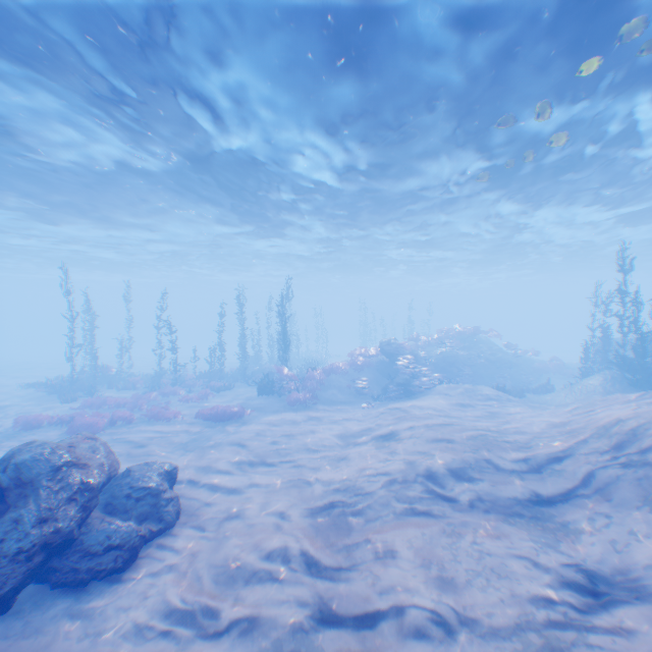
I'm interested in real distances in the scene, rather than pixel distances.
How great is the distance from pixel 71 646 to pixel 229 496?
4369 millimetres

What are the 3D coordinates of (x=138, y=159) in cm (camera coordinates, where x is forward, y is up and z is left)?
(1562, 798, 901)

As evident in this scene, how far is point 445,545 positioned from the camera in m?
6.25

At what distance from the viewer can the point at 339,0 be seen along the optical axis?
7941 mm

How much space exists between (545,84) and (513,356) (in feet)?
68.4

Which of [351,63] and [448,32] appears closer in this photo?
[448,32]

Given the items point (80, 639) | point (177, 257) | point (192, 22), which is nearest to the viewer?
point (80, 639)

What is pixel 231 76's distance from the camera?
1040cm

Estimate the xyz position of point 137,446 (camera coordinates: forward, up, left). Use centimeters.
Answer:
(1284, -476, 745)

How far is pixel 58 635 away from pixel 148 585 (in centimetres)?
128

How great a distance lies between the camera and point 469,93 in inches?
439

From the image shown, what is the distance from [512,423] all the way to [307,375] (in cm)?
1232

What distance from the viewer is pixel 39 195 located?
65.4ft

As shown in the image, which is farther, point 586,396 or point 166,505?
point 586,396

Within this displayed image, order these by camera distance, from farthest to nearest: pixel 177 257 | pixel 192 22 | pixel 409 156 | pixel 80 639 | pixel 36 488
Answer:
pixel 177 257 → pixel 409 156 → pixel 192 22 → pixel 36 488 → pixel 80 639

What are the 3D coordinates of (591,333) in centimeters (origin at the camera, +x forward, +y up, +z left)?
(2158, -51, -1757)

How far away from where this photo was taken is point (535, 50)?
9.41m

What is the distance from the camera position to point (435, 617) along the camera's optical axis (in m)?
4.88

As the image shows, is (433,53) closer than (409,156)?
Yes

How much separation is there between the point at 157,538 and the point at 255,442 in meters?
5.60

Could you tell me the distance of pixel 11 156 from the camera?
50.3 feet

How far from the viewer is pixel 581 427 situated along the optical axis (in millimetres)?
9758

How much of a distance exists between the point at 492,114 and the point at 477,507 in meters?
13.4
